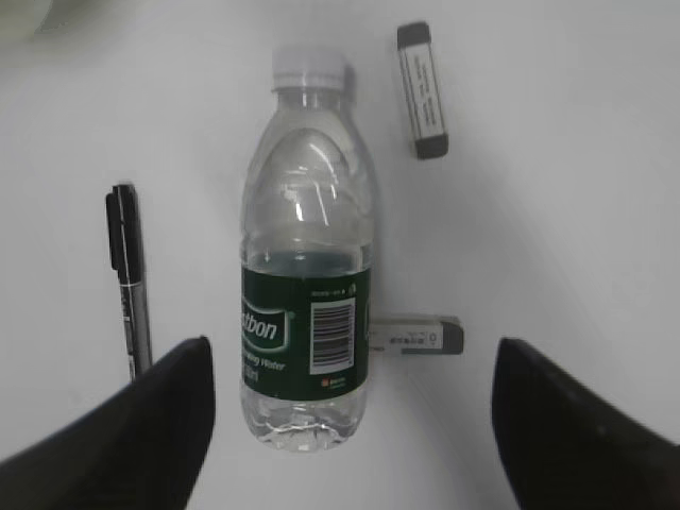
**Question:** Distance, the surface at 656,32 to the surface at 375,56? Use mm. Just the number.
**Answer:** 139

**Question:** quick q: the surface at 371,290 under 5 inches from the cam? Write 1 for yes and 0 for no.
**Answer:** 0

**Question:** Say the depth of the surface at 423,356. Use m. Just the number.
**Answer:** 0.280

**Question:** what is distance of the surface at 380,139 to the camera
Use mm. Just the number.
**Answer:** 263

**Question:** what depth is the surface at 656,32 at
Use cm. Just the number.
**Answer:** 25.9

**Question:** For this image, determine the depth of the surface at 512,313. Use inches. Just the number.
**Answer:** 11.0

